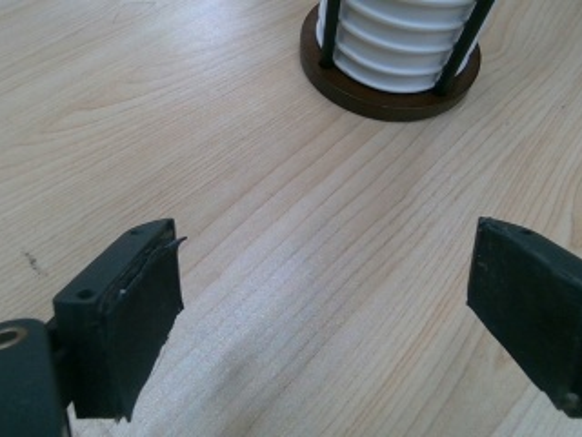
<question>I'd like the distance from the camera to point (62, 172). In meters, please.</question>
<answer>0.191 m</answer>
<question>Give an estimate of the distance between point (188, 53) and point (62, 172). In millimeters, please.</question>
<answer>101 mm</answer>
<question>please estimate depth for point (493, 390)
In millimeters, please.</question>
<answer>155 mm</answer>
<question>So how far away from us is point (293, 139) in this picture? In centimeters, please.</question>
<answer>20.9 cm</answer>
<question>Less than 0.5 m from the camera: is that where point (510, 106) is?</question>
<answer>yes</answer>
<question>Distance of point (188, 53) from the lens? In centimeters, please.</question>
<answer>23.5 cm</answer>
